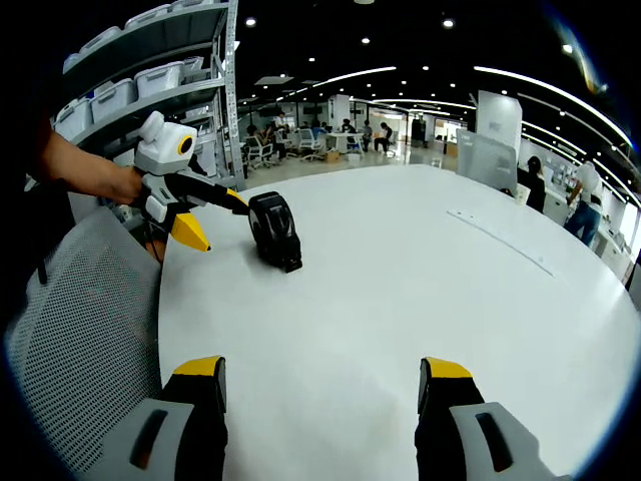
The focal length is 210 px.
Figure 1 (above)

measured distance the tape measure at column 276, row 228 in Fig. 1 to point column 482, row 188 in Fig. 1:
33.2 inches.
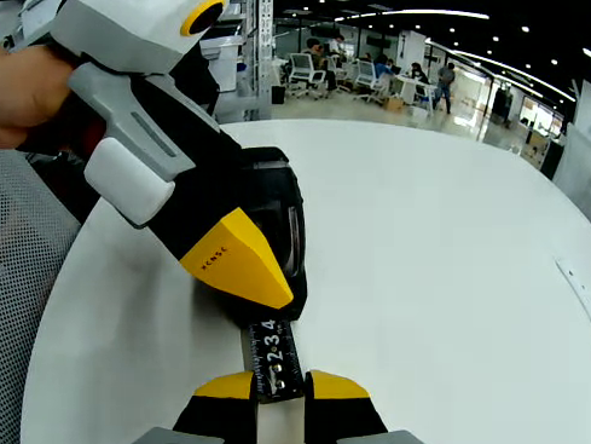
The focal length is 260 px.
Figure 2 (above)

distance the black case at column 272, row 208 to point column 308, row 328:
3.0 inches.
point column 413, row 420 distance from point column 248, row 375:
3.9 inches.
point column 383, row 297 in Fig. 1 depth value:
8.9 inches.
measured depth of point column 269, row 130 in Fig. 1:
170.5 inches.
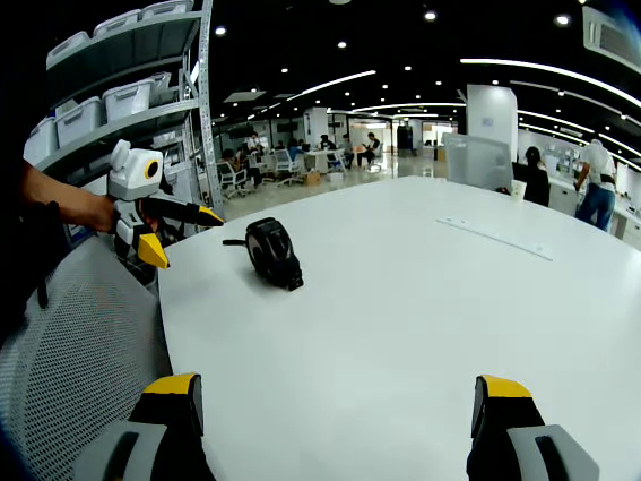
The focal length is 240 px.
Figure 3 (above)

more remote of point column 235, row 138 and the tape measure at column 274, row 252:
Point column 235, row 138.
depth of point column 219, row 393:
6.7 inches.
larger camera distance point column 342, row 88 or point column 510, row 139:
Point column 342, row 88.
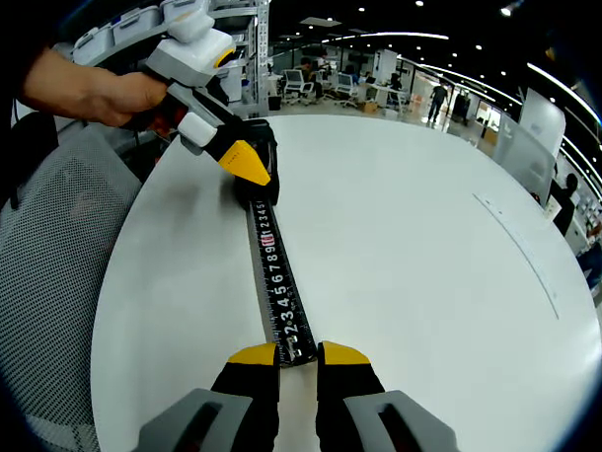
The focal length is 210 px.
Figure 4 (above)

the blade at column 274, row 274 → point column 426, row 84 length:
219.4 inches.
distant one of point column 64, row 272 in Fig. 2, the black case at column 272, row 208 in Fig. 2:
Point column 64, row 272 in Fig. 2.
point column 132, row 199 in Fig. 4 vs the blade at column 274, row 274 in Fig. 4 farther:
Point column 132, row 199 in Fig. 4.
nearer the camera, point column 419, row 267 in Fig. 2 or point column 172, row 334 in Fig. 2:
Point column 172, row 334 in Fig. 2.
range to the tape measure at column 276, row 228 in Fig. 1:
10.1 inches.
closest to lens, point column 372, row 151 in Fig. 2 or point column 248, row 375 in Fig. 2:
Point column 248, row 375 in Fig. 2.
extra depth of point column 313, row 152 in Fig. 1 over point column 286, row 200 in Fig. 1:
150.7 inches.
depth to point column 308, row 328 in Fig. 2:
5.8 inches.
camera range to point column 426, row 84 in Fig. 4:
134.1 inches.
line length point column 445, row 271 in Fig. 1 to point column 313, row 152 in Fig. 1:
183.2 inches.
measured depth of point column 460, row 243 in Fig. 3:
15.8 inches.
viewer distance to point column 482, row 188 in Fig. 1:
25.9 inches.
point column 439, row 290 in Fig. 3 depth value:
11.1 inches.
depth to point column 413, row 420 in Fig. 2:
3.9 inches.
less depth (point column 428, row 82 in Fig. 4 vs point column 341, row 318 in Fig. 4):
Point column 341, row 318 in Fig. 4.
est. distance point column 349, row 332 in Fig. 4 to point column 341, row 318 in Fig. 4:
0.5 inches.
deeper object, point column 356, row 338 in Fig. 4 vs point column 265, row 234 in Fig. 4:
Point column 265, row 234 in Fig. 4.
